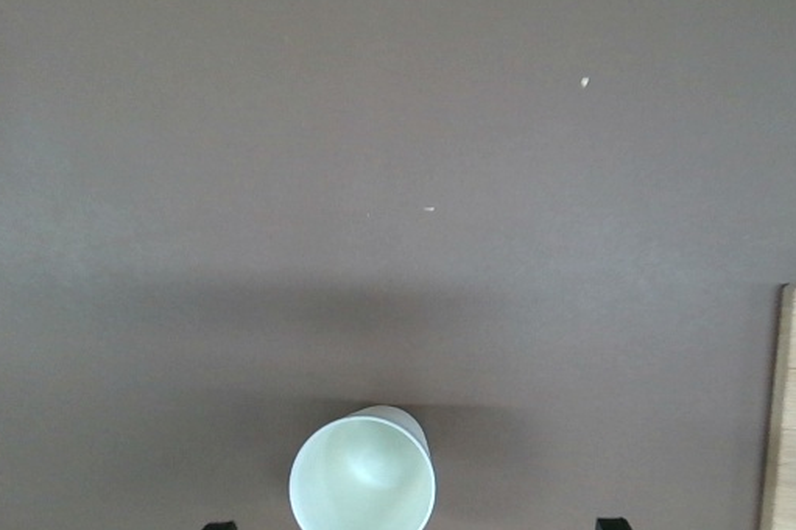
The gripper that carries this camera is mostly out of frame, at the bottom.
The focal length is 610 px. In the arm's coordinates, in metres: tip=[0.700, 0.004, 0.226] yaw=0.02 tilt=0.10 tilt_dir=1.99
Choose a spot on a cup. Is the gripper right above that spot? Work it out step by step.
Cup: pixel (362, 487)
Where the gripper would land: (451, 395)
Gap right in the picture ≈ -0.058 m
Gap up in the picture ≈ -0.057 m
Picture right, in the arm's axes = (cos(yaw), sin(yaw)) = (cos(0.02), sin(0.02)) = (1.000, 0.020)
Picture up, in the arm's axes = (-sin(yaw), cos(yaw)) = (-0.020, 1.000)
Move = gap right · picture right + gap up · picture up = -0.058 · (1.000, 0.020) + (-0.057) · (-0.020, 1.000) = (-0.057, -0.058) m
Target = tip + move = (0.700, 0.004) + (-0.057, -0.058) = (0.643, -0.054) m
Length of the move = √((-0.057)² + (-0.058)²) = 0.081 m
Lined up (within 0.02 m)? 0.081 ≥ 0.02, so no
